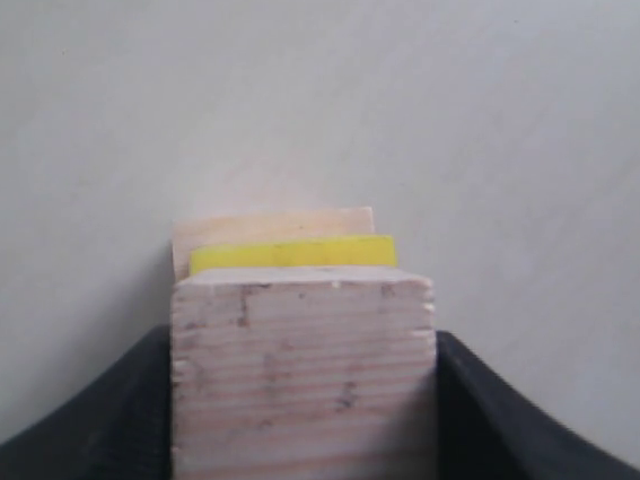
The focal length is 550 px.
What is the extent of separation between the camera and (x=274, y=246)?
0.165 m

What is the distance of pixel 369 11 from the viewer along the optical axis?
30.4 centimetres

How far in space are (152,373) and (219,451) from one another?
0.030 metres

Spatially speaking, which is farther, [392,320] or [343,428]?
[392,320]

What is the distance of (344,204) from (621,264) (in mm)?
166

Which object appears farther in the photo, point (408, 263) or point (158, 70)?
point (408, 263)

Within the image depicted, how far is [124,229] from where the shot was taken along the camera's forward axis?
28.5cm

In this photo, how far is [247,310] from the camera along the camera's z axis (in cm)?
10.0

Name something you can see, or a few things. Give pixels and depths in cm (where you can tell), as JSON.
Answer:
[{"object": "large cube", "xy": [272, 227], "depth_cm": 21.4}, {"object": "grainy cube", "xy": [303, 387]}, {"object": "yellow cube", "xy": [291, 254], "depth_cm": 16.3}]

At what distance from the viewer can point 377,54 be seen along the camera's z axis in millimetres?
306

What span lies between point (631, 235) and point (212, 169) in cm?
24.3

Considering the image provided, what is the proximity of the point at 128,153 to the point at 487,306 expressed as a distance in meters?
0.213

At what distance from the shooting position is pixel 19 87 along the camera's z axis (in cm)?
27.6

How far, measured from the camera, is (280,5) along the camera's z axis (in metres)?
0.296

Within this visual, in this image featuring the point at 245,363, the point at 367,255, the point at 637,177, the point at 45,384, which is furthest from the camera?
the point at 637,177

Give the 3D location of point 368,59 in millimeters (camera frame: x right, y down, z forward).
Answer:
(27, -100, 305)

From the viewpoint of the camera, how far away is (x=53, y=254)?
280 mm

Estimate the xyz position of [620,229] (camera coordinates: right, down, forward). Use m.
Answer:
(0.174, -0.006, 0.331)
